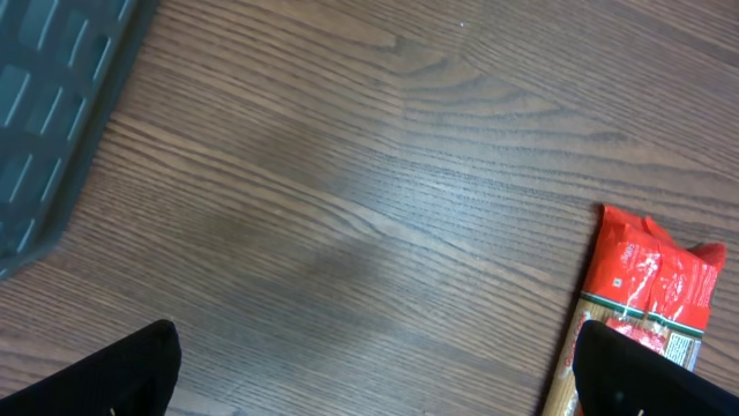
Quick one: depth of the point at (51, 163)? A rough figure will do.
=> 216 millimeters
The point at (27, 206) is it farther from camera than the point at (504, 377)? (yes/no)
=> No
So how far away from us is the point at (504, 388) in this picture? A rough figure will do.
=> 272 millimeters
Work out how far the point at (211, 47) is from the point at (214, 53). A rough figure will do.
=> 4 millimeters
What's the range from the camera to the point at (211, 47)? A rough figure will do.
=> 258 millimeters
